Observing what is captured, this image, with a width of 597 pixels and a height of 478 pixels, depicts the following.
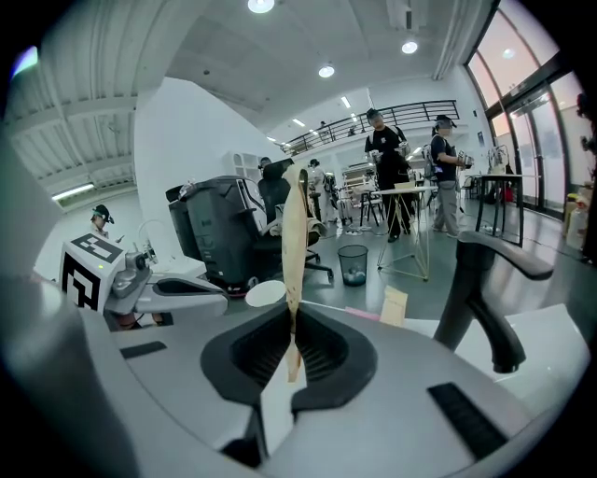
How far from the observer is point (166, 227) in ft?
3.23

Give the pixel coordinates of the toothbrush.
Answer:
[294, 234]

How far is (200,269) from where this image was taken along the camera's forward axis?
0.67 metres

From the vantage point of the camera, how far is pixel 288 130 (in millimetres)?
5050

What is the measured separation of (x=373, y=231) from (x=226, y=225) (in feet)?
6.53

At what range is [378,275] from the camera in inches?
41.12

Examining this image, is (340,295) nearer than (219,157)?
Yes

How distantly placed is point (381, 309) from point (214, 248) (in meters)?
1.30

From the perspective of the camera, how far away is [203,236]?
108.7cm

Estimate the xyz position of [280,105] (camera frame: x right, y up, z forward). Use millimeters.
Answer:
(-651, 4998, 4213)

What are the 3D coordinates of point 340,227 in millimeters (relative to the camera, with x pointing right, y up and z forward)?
(824, 171, 2663)

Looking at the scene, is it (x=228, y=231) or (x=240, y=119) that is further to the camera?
(x=240, y=119)

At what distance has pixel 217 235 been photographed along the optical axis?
1.04 m

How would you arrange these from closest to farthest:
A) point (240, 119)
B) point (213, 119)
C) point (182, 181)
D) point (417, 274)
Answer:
point (417, 274), point (182, 181), point (213, 119), point (240, 119)

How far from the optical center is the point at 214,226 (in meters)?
1.02

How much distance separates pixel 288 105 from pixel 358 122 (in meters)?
2.78

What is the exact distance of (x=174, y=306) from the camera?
0.11m

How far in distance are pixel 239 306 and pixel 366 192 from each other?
2.46 meters
